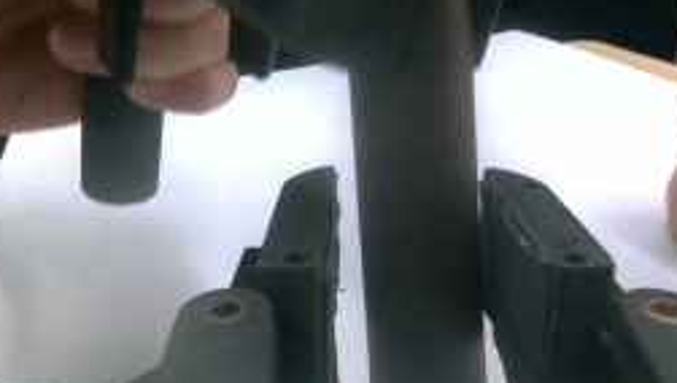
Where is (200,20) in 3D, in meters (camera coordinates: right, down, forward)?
(-0.036, -0.046, 0.156)

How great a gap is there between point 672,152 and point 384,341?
1.073 feet

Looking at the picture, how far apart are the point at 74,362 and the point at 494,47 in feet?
1.579

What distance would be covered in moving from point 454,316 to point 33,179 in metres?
0.345

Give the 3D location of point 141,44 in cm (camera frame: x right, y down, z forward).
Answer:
(-5.2, -3.9, 15.4)

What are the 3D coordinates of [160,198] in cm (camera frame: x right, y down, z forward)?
(-10.0, 0.4, 33.5)

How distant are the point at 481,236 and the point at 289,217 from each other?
0.030 metres

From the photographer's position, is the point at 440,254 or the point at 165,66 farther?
the point at 165,66

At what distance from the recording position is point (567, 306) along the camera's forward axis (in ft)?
0.235

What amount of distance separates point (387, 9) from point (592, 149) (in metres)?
0.320

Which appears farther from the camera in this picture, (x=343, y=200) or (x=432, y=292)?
(x=343, y=200)

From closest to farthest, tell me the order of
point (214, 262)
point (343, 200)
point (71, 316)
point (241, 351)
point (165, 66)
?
point (241, 351) < point (165, 66) < point (71, 316) < point (214, 262) < point (343, 200)

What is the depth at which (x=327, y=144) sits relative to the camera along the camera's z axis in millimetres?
388

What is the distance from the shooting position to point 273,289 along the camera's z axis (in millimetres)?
74

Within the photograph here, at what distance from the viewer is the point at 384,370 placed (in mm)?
93

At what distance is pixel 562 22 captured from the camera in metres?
1.362

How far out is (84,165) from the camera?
189 mm

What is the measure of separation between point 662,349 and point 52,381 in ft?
0.701

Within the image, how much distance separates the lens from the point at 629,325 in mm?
65

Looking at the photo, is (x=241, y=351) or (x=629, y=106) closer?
(x=241, y=351)

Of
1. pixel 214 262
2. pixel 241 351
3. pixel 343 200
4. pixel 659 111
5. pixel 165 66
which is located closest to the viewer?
pixel 241 351

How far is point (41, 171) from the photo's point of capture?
375 millimetres

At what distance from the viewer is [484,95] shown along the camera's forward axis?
0.453 metres
